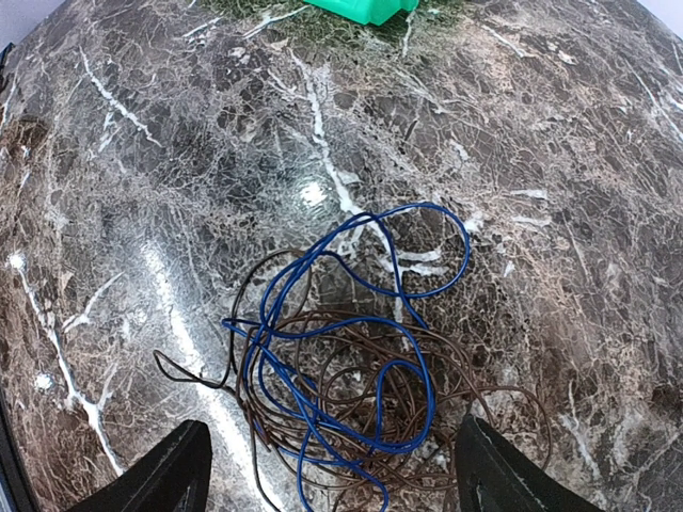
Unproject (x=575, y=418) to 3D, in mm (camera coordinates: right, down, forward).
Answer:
(126, 83, 147)

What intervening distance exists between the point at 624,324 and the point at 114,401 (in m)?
0.308

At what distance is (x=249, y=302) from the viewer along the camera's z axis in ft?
0.644

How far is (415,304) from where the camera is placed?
0.591 feet

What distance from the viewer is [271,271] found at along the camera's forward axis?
199mm

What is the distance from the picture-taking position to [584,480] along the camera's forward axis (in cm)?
13.6

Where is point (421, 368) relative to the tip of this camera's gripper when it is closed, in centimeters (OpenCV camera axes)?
(4.2, 0.0, 7.0)

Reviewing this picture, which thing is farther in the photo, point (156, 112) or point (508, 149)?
point (156, 112)

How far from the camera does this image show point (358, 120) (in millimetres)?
217

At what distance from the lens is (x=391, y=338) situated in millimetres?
178

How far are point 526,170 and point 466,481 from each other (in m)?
0.172

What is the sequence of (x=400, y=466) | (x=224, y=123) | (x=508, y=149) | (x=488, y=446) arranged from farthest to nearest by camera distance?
(x=224, y=123) → (x=508, y=149) → (x=400, y=466) → (x=488, y=446)

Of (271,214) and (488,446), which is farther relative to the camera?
(271,214)

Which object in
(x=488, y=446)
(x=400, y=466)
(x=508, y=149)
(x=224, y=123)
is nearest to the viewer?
(x=488, y=446)

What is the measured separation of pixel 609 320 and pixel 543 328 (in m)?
0.043

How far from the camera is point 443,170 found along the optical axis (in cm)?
19.8

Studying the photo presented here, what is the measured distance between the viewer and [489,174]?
192 millimetres

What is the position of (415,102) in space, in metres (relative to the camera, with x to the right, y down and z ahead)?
(0.053, -0.097, 0.214)

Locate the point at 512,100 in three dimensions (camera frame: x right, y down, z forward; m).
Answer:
(0.117, -0.101, 0.203)

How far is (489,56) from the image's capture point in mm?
216

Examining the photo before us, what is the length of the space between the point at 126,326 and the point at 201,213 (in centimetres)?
8.8

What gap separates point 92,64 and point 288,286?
354 mm

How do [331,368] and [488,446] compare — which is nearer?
[488,446]

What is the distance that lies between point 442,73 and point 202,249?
0.633 feet

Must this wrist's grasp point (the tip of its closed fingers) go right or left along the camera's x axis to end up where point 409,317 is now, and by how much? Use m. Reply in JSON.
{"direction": "right", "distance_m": 0.039}

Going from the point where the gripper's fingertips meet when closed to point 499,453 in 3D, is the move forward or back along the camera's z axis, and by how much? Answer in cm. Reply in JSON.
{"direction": "back", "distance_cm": 2.4}

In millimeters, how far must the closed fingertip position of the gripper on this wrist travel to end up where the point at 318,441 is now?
86
